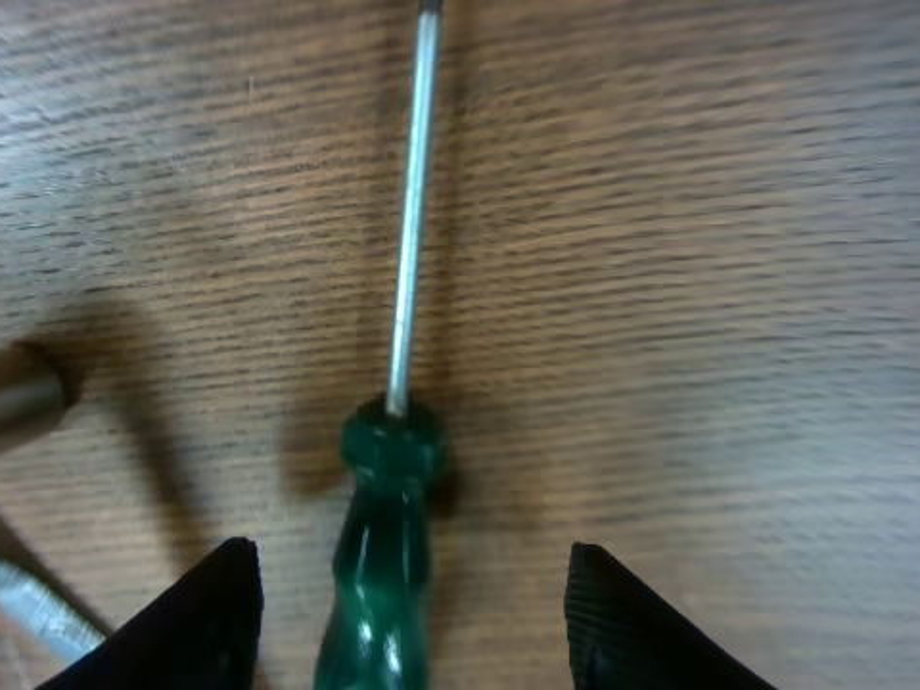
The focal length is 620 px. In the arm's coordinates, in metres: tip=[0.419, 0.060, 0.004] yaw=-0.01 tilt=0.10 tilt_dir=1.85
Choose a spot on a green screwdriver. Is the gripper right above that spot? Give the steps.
Green screwdriver: at (372, 652)
Spot straight below the gripper: (410, 571)
Error right in the image: about -0.006 m
Error up in the image: about -0.013 m
Image right, in the arm's axes = (cos(yaw), sin(yaw)) = (cos(-0.01), sin(-0.01)) = (1.000, -0.010)
Image up, in the arm's axes = (-sin(yaw), cos(yaw)) = (0.010, 1.000)
Move = error right * image right + error up * image up = -0.006 * (1.000, -0.010) + (-0.013) * (0.010, 1.000) = (-0.006, -0.013) m
Goal = tip + move = (0.419, 0.060) + (-0.006, -0.013) = (0.413, 0.047) m
Length of the move = sqrt((-0.006)^2 + (-0.013)^2) = 0.014 m
Lined up (within 0.02 m)? 0.014 < 0.02, so yes
